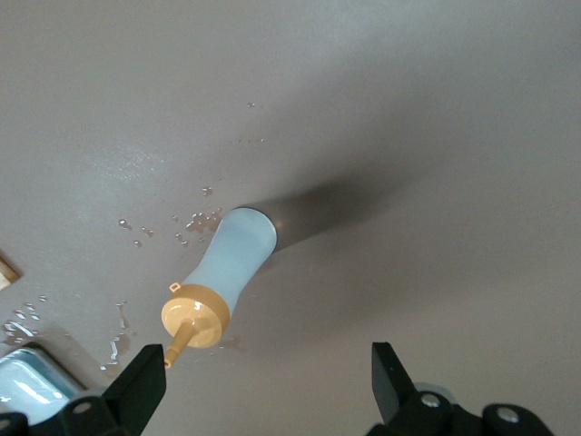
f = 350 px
Please report the distance between the lens and the bottle at (227, 263). (Unit: centimetres) Digits only.

32.3

Please report the distance between the lens and pixel (116, 374). (Unit: centimetres) Digits only.

60.3

Please report the distance between the lens and pixel (22, 101). (Unit: centimetres) Digits only.

40.6

Please report the distance between the lens and pixel (542, 364). (Unit: centimetres) Digits only.

43.0

Please report the distance between the lens and pixel (70, 154). (Unit: centimetres) Digits only.

42.6

Please report the distance between the lens and pixel (546, 343). (Unit: centimetres) Digits only.

41.6

How far is pixel (563, 131) from me, looking through this camera, in centimetres? Digits only.

31.5

